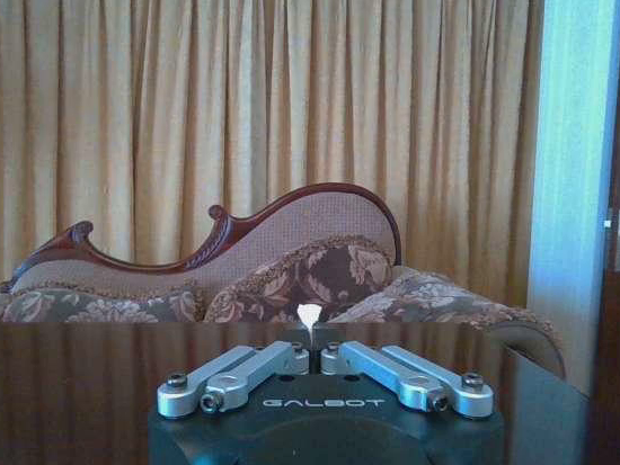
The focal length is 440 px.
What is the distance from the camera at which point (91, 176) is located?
7.569 ft

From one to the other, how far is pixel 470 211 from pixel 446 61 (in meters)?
0.87

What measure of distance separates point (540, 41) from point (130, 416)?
293.9 cm

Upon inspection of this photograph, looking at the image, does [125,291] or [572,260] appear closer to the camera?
[125,291]

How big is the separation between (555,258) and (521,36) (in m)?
1.36

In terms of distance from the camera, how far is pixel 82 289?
1626mm

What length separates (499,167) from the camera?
2.65m

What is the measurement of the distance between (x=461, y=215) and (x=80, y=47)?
7.453 feet

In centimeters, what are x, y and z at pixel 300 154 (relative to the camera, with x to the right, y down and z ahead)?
(-5.5, -43.3, 245.5)

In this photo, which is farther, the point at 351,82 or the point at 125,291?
the point at 351,82

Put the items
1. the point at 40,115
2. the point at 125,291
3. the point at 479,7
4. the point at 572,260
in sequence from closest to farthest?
the point at 125,291
the point at 572,260
the point at 40,115
the point at 479,7

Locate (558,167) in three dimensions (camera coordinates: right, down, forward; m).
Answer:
(1.124, -0.297, 2.046)

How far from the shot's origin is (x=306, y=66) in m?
2.42

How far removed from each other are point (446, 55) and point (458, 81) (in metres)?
0.16

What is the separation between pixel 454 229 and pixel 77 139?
2150 millimetres

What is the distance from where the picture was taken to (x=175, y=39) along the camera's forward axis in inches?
90.87

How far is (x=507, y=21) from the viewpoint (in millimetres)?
2597

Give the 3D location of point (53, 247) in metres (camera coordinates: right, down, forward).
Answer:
(-1.077, 0.061, 1.789)

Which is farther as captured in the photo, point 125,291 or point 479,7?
point 479,7

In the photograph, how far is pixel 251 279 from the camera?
1.68 metres

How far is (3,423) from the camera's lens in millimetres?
398

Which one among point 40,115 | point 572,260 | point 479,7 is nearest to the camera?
point 572,260

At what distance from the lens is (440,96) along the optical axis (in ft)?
8.41
